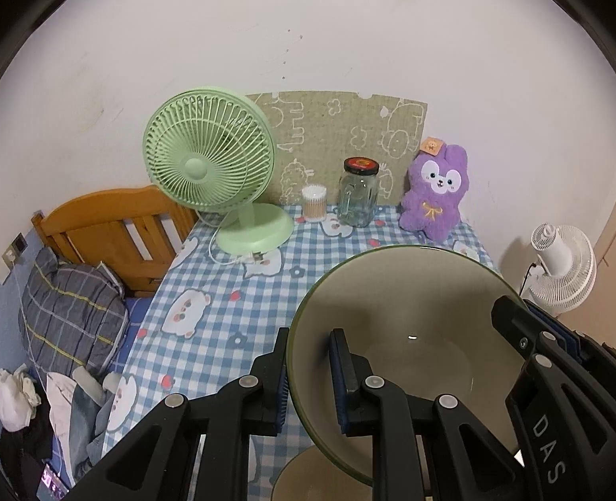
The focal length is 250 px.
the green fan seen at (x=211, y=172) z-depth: 31 centimetres
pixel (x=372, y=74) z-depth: 39 centimetres
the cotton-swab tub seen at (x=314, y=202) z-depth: 51 centimetres
